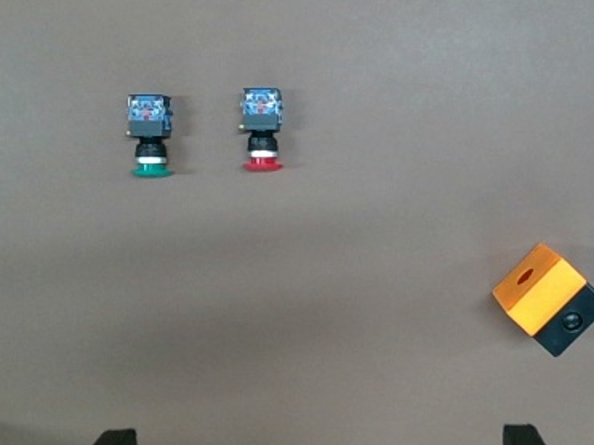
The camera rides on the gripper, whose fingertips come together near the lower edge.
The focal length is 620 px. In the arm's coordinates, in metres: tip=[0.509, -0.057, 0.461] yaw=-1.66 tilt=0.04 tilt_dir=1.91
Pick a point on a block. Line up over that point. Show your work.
Block: pixel (548, 298)
Going straight down, the gripper lands at: (363, 209)
Error right in the image ≈ 0.168 m
Error up in the image ≈ -0.074 m
Image right, in the arm's axes = (cos(yaw), sin(yaw)) = (cos(-1.66), sin(-1.66)) = (-0.089, -0.996)
Image up, in the arm's axes = (-sin(yaw), cos(yaw)) = (0.996, -0.089)
Move = error right × image right + error up × image up = 0.168 × (-0.089, -0.996) + (-0.074) × (0.996, -0.089) = (-0.089, -0.161) m
New position = tip + move = (0.509, -0.057) + (-0.089, -0.161) = (0.420, -0.218) m
Length of the move = √((-0.089)² + (-0.161)²) = 0.184 m
Lined up to begin with (within 0.02 m)? 0.184 ≥ 0.02, so no
